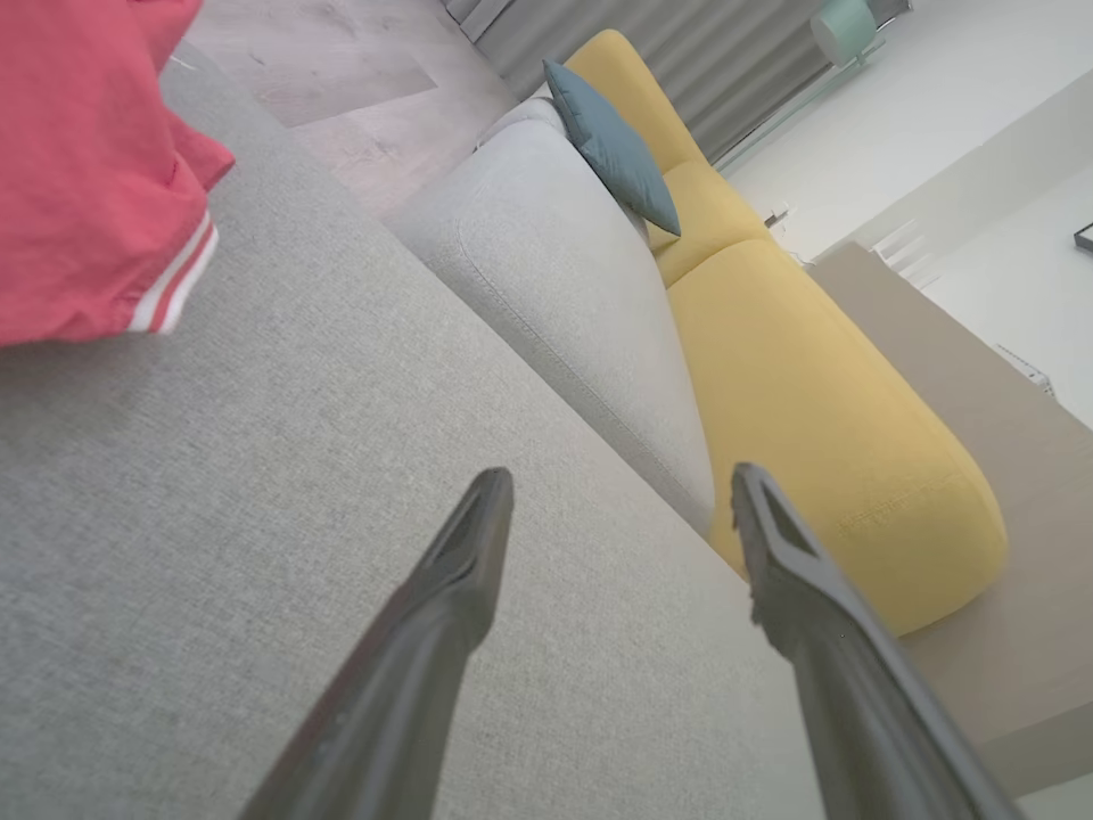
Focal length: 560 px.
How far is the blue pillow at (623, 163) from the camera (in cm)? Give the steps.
Physical span ≈ 66.2 cm
Opposite edges: (544, 60), (679, 234)
Apparent span = √((679 - 544)² + (234 - 60)²) = 220 px
Distance from the camera = focal length × physical span / apparent span = 560 × 66.2 / 220 = 168.5 cm
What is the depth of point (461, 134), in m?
2.005
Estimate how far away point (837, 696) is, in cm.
6.4
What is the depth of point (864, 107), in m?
2.539
